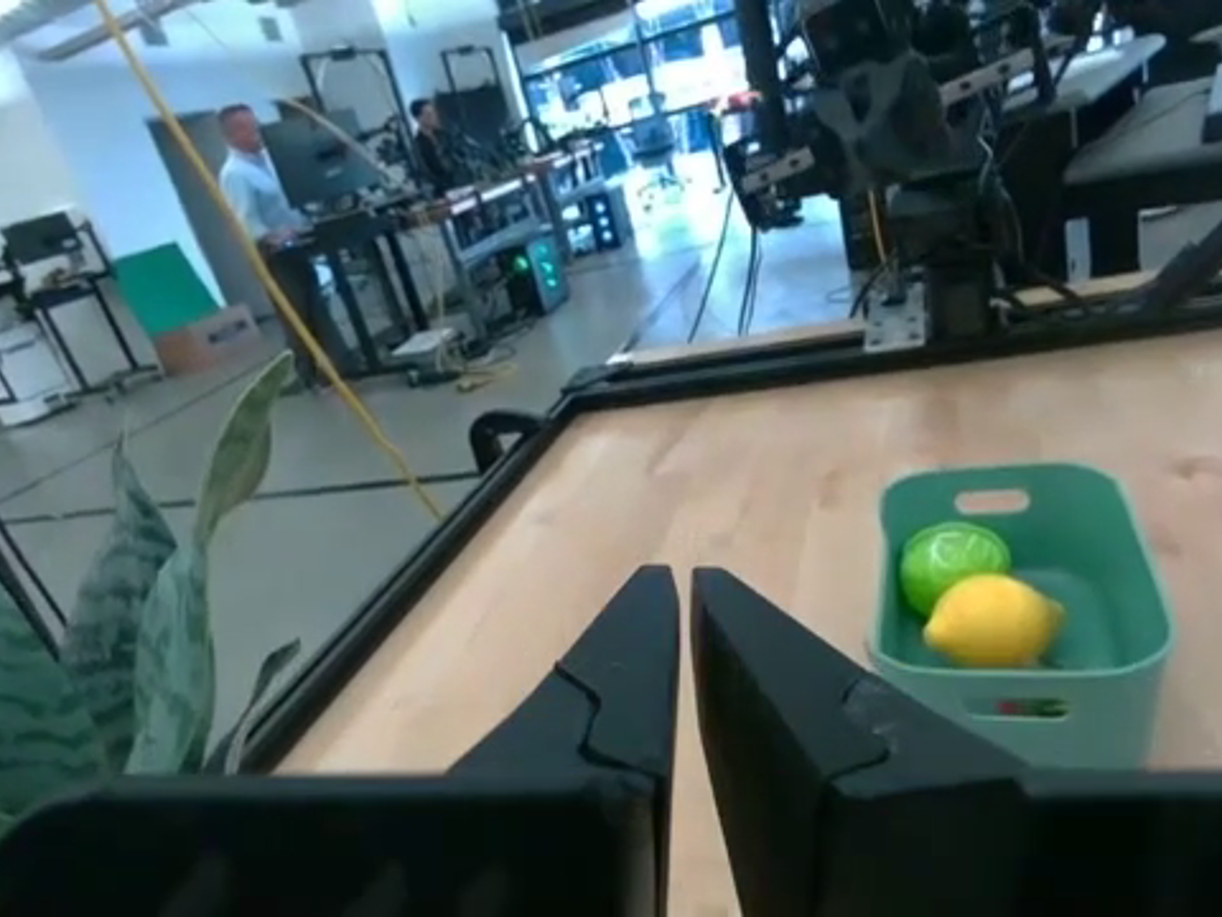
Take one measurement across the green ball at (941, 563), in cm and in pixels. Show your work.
Real size: about 4.9 cm
Endpoints: (901, 586), (995, 535)
Size in pixels = sqrt((995 - 901)^2 + (586 - 535)^2) = 107 px
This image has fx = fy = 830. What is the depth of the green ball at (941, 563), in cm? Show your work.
Distance from the camera = focal length * real size / size in pixels = 830 * 4.9 / 107 = 38.0 cm
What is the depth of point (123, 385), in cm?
528.3
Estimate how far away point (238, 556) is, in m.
3.079
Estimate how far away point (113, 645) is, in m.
0.220
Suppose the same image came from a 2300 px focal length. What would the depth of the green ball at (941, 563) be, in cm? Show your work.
Distance from the camera = focal length * real size / size in pixels = 2300 * 4.9 / 107 = 105.3 cm
